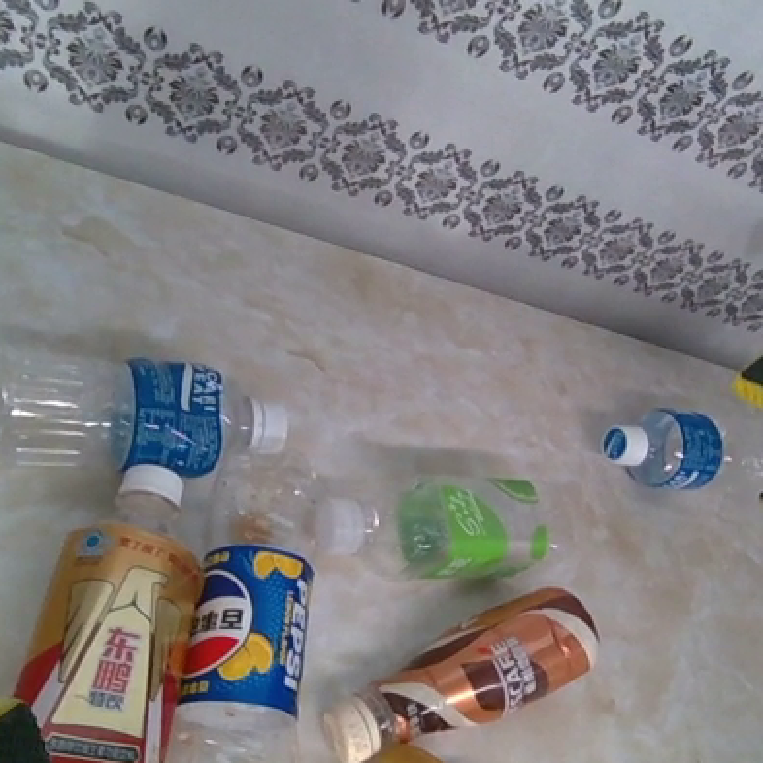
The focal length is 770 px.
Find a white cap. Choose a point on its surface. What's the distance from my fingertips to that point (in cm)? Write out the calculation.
Where the fingertips would meet: pixel (418, 743), depth ~ 9.4 cm
White cap: pixel (350, 721), depth ~ 39.0 cm
Ahead = object depth - fingertip depth = 39.0 - 9.4 = 29.6 cm
Right of the fingertips ~ -3.2 cm
Down from the fingertips ~ 9.7 cm
Total distance = sqrt(ahead**2 + right**2 + down**2) = sqrt(29.6**2 + (-3.2)**2 + 9.7**2) = 31.3 cm
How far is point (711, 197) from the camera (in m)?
0.61
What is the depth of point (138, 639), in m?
0.32
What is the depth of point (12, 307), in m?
0.44
